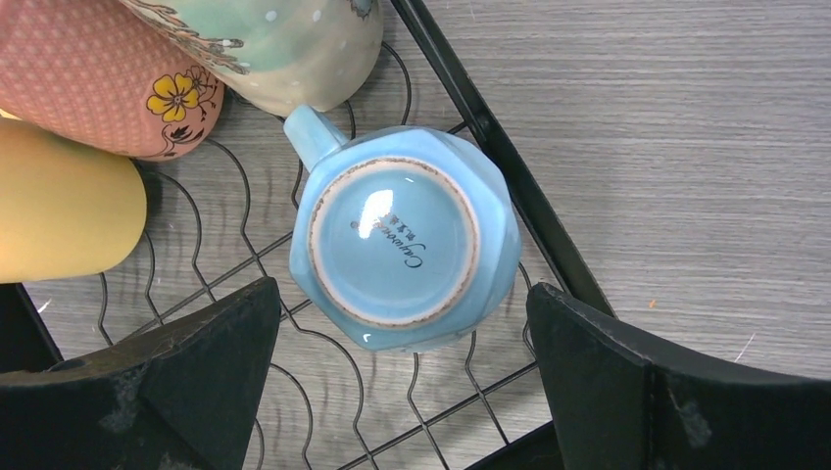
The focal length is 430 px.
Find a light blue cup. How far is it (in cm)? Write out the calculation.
Pixel: (408, 244)
Opposite edges: (399, 127), (410, 350)
Apparent size = √((410 - 399)² + (350 - 127)²) = 223 px
Actual size ≈ 6.3 cm
Distance = focal length × actual size / apparent size = 430 × 6.3 / 223 = 12.1 cm
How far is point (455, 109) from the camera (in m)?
0.243
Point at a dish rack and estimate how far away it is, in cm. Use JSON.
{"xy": [313, 408], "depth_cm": 24.3}
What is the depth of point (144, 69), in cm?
17.9
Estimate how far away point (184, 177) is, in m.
0.254
